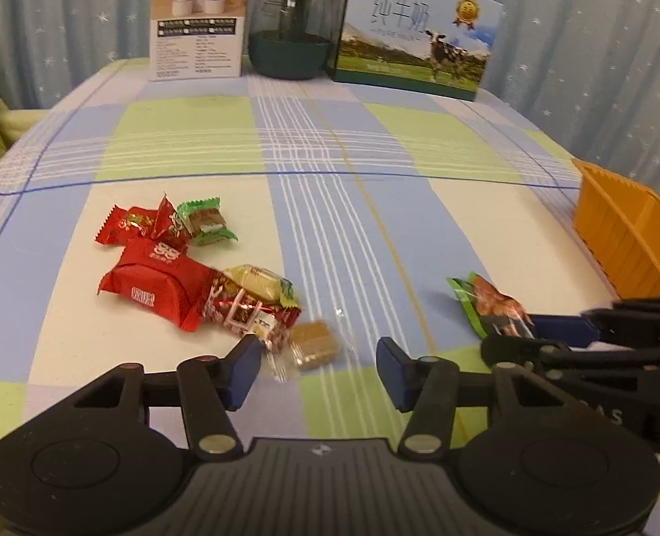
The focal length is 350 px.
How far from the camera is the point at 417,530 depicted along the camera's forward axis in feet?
0.13

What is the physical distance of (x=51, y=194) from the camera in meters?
0.22

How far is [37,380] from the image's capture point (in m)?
0.13

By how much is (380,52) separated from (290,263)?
42.4 centimetres

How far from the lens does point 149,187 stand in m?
0.24

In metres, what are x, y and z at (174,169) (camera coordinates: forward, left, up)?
(0.265, 0.129, 0.082)

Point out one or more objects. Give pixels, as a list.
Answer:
- clear-wrapped brown candy (313, 344)

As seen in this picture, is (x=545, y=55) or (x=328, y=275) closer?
(x=328, y=275)

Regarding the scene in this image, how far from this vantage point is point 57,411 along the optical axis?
0.06m

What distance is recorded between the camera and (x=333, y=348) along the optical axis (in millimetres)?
173

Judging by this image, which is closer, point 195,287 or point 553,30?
point 195,287

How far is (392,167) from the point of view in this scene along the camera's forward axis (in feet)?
1.06

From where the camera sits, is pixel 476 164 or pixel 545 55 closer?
pixel 476 164

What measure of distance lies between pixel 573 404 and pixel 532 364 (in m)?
0.10

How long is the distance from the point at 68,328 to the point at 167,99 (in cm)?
32.1

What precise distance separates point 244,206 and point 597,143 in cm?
112.2

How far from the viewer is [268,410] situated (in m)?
0.15

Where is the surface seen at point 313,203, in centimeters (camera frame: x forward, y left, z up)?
(26.4, 1.3, 4.9)
